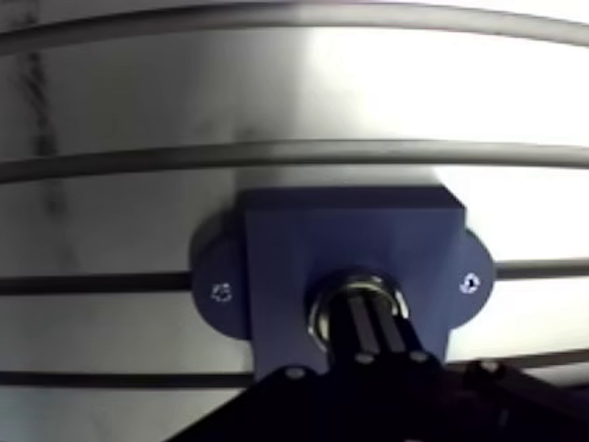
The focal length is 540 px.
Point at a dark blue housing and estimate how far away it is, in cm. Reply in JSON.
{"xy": [283, 266], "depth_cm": 18.1}
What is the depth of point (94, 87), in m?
0.18
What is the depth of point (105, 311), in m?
0.22
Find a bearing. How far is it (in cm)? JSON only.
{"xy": [321, 311], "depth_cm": 18.2}
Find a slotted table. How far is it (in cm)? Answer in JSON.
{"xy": [101, 168], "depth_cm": 19.5}
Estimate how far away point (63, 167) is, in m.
0.20
